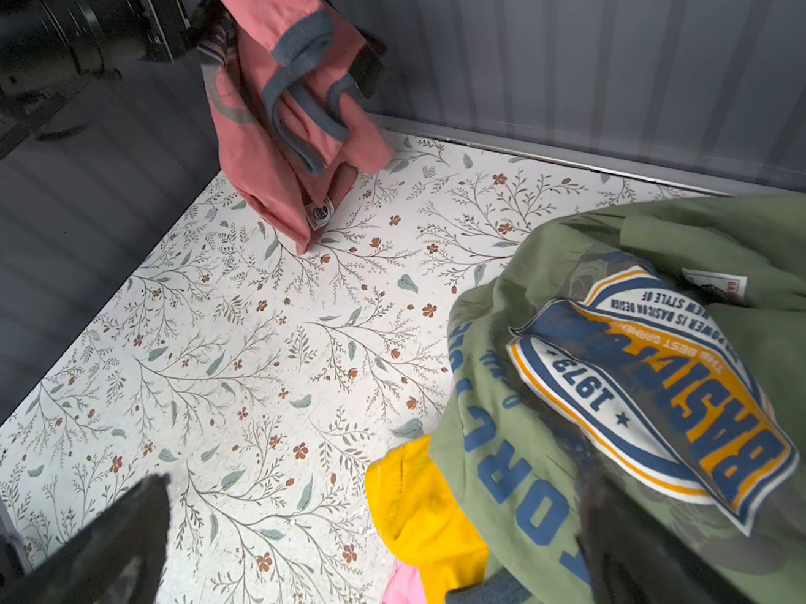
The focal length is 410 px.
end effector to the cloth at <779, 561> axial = 1.9 in
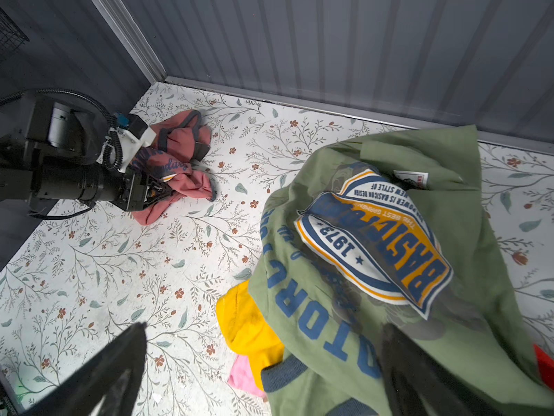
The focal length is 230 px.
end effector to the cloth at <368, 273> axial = 3.6 in
